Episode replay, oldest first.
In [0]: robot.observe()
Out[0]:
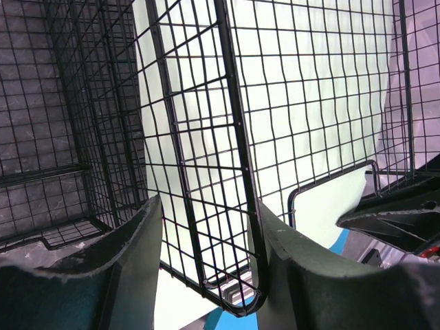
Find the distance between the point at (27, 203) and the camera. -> Its depth is about 26.2 centimeters.
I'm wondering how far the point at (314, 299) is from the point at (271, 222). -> About 5.3 centimeters, straight-line.
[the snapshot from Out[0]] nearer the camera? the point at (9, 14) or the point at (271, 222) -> Should be the point at (271, 222).
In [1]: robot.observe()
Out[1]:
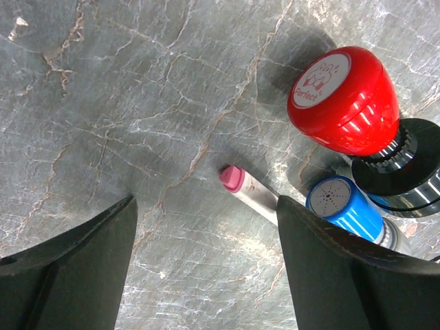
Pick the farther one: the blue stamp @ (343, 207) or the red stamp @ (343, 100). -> I think the blue stamp.
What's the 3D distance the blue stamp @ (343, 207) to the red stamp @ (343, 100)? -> The distance is about 6.2 centimeters.
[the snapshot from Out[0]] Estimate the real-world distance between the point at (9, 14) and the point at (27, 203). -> 16.7 centimeters
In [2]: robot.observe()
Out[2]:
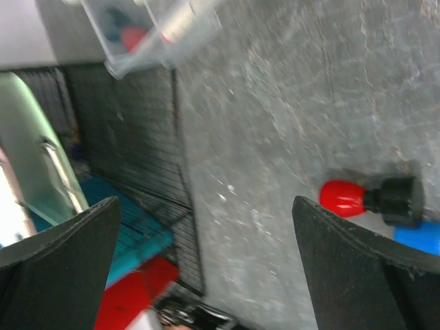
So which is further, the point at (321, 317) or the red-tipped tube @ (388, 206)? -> Looks like the red-tipped tube @ (388, 206).
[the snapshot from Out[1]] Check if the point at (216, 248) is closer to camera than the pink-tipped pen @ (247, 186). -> No
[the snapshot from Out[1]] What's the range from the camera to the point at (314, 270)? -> The camera is 9.6 centimeters from the point at (314, 270).
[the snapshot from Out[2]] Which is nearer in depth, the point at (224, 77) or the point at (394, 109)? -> The point at (394, 109) is closest.
